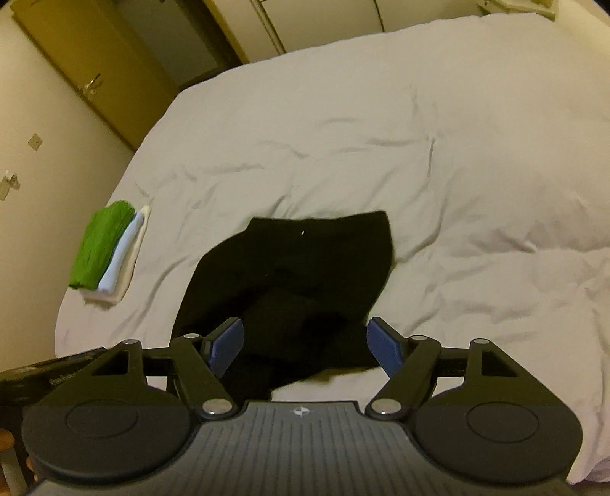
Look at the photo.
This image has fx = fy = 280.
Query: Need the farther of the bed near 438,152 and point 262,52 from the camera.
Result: point 262,52
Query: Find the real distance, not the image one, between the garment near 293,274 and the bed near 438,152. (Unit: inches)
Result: 14.7 inches
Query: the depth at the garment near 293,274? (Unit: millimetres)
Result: 514 millimetres
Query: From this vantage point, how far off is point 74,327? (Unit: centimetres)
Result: 69.8 centimetres
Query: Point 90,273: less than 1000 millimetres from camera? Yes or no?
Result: yes
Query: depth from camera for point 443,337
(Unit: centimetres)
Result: 38.3 centimetres
